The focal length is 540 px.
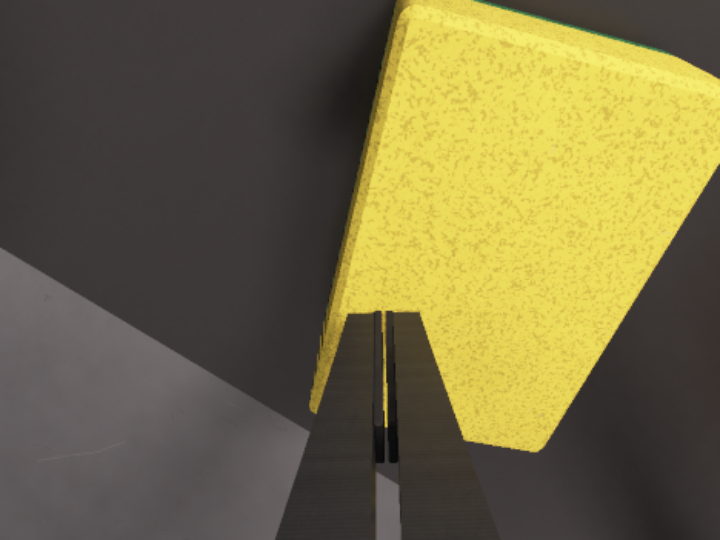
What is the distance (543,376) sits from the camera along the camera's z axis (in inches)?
5.66

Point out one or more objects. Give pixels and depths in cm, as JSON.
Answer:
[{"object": "sponge", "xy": [519, 200], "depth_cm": 11.6}]

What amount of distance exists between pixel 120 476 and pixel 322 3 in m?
0.214

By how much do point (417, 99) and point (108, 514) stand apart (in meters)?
0.252

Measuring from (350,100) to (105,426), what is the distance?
0.169 m

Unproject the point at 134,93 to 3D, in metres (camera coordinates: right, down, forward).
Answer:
(-0.060, -0.048, 0.149)

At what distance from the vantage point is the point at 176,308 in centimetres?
19.0

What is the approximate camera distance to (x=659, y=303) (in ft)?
0.583

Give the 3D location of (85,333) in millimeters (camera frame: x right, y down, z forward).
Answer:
(-97, 22, 199)

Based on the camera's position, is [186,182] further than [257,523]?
No

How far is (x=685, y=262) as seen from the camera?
168mm

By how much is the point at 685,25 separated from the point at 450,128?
7.5 centimetres

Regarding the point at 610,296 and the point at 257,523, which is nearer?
the point at 610,296

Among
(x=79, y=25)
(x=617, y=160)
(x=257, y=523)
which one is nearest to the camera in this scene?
(x=617, y=160)

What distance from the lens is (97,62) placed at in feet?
0.477

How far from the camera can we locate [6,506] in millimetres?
261

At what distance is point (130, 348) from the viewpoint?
0.202 m

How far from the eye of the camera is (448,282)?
128 mm
